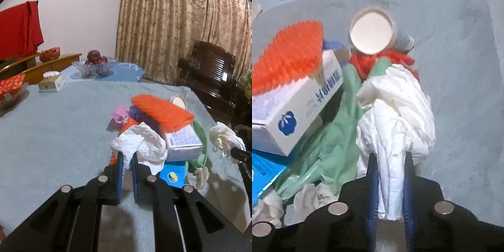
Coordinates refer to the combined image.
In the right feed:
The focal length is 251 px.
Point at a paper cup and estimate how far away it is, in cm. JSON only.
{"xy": [371, 30], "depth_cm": 26.6}
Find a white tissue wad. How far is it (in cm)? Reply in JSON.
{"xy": [398, 119], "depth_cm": 12.6}
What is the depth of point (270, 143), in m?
0.161
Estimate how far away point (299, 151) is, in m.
0.197
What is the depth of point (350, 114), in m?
0.222
